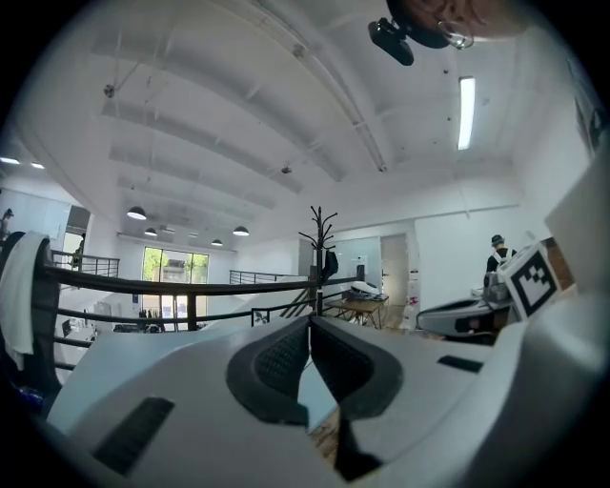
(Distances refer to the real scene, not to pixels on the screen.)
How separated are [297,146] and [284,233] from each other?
2678 millimetres

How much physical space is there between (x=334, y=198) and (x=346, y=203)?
414 mm

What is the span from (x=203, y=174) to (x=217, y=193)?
2.566 ft

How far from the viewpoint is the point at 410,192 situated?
245.6 cm

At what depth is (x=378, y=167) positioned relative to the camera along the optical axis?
2.76m

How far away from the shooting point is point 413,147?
215.9cm

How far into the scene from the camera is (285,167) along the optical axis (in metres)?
2.36

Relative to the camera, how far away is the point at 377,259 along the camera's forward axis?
4.33 metres

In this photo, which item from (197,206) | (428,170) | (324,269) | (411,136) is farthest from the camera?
(197,206)

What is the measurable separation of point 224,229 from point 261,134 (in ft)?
16.37

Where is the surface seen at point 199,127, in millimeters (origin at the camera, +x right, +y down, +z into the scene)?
(-2131, -2344, 1980)

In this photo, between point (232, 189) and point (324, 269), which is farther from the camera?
point (232, 189)

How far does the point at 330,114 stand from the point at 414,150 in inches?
72.70

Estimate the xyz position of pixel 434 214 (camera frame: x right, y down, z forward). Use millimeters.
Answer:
(2409, -557, 2157)

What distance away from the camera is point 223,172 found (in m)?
3.40

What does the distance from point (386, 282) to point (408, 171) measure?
3256 mm

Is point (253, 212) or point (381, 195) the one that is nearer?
point (381, 195)

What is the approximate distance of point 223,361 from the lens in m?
0.05

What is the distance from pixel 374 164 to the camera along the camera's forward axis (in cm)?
273.0

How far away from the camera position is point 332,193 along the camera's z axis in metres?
3.74

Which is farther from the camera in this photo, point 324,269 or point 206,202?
point 206,202

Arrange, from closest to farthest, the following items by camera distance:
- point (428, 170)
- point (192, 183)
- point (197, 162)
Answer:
point (428, 170), point (197, 162), point (192, 183)

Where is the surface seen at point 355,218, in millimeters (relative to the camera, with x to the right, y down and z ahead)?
(1151, -598, 3210)
